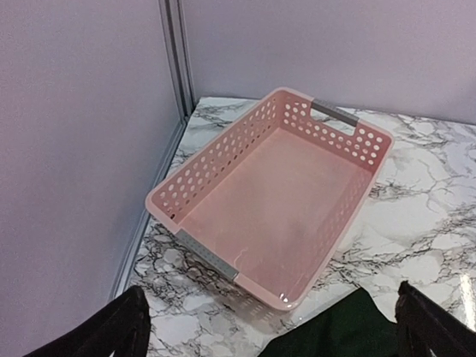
How far apart are the fingertips and the garment located at (353, 335)?
A) 9.7 inches B) 14.8 inches
Answer: A) 9.7 inches
Compute the depth of the pink basket located at (263, 204) in camera coordinates.
A) 16.3 inches B) 4.6 inches C) 8.7 inches D) 30.8 inches
Answer: A) 16.3 inches
The gripper needs to line up with the pink basket located at (263, 204); what side-to-side move does that take?
Answer: left: 0.5 inches
